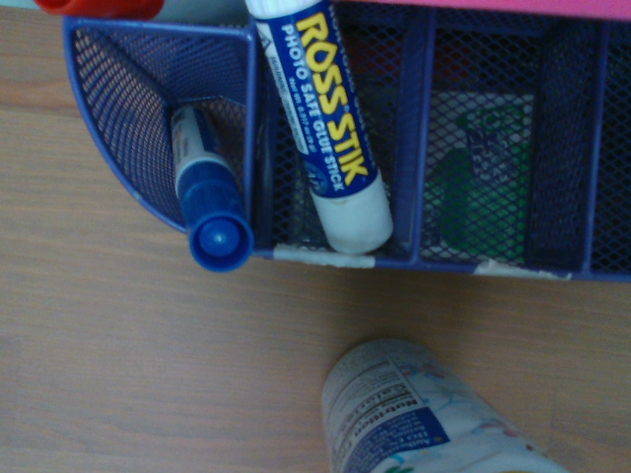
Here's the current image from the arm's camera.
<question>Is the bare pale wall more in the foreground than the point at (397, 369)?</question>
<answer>No bare pale wall in view, so I can't say.</answer>
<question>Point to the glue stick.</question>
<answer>(325, 128)</answer>
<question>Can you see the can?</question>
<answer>Yes</answer>
